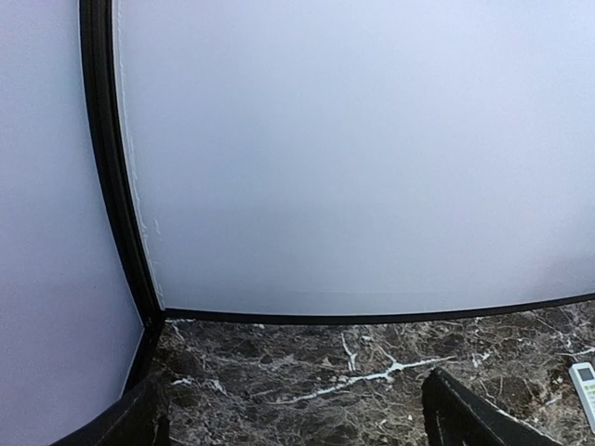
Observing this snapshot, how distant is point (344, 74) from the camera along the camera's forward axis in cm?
33.5

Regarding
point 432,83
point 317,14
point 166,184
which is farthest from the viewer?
point 166,184

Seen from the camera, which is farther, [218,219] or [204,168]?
[218,219]

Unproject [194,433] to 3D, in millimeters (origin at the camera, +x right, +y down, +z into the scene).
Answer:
(-115, 253, 317)

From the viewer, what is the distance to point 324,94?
347mm

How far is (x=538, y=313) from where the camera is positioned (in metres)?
0.49

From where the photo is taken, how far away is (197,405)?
1.152 feet

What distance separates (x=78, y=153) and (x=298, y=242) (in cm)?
31.4

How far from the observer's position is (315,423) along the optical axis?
0.34m

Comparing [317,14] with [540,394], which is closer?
[317,14]

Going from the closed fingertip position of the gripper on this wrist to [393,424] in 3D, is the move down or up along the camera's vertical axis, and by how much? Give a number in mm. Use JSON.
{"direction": "down", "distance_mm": 201}

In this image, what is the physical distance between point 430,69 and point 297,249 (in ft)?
0.99

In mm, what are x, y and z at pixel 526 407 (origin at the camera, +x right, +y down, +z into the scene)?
(353, 273, 329)

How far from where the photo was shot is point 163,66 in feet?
1.06

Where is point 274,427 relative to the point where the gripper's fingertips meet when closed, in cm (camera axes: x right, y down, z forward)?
(-2.1, 19.4, 24.2)

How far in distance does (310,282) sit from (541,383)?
43.1 cm

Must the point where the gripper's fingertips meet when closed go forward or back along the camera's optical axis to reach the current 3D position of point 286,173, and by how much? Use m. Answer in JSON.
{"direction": "forward", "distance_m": 0.303}

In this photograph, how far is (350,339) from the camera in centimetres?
46.2

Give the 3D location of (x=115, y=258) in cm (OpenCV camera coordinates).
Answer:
(-25.1, 5.0, 41.2)

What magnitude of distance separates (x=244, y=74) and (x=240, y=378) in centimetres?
38.4

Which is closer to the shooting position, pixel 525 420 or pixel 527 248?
pixel 525 420

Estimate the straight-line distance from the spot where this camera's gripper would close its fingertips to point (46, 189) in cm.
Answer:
31.0

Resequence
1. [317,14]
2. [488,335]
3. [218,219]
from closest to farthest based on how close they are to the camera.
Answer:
[317,14], [218,219], [488,335]

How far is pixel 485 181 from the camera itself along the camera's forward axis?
0.40 m

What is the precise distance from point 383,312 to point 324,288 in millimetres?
122

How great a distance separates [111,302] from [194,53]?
344 mm

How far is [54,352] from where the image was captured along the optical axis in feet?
0.81
